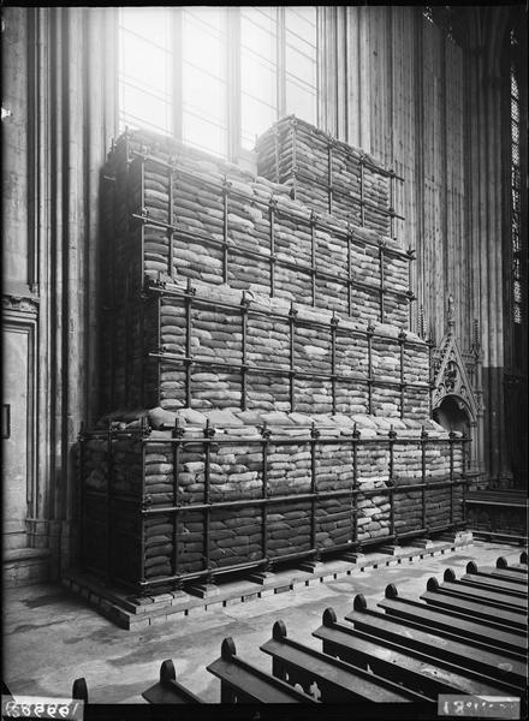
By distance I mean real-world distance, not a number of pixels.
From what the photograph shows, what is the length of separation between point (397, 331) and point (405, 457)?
246 cm

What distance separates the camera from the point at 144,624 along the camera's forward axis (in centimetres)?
551

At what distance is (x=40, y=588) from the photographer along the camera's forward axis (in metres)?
7.01

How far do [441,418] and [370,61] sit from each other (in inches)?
406

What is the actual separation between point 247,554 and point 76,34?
833 cm

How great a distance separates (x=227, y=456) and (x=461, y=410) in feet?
38.0

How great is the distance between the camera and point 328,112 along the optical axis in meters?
13.4

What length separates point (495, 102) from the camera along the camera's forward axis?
19203mm

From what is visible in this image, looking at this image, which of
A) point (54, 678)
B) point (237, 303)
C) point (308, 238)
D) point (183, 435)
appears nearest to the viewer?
point (54, 678)

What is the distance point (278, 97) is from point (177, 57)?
9.40ft

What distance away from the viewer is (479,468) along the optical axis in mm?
16688

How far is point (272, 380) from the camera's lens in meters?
8.03

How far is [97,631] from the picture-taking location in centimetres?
535

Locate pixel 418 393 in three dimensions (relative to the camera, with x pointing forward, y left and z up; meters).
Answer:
(10.68, -3.09, -0.66)

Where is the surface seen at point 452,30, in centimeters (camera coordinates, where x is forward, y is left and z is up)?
(1770, -624, 1095)

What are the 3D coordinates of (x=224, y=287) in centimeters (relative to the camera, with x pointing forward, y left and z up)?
(770, 58, 105)

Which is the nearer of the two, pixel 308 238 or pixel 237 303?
pixel 237 303

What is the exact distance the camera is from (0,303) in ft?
10.0

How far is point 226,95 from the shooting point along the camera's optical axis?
1113 centimetres

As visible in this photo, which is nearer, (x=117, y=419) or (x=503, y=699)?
(x=503, y=699)

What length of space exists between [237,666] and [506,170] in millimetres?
21109

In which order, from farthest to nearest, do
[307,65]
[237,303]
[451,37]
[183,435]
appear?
[451,37] > [307,65] > [237,303] > [183,435]

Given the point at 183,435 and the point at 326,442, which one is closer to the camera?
the point at 183,435
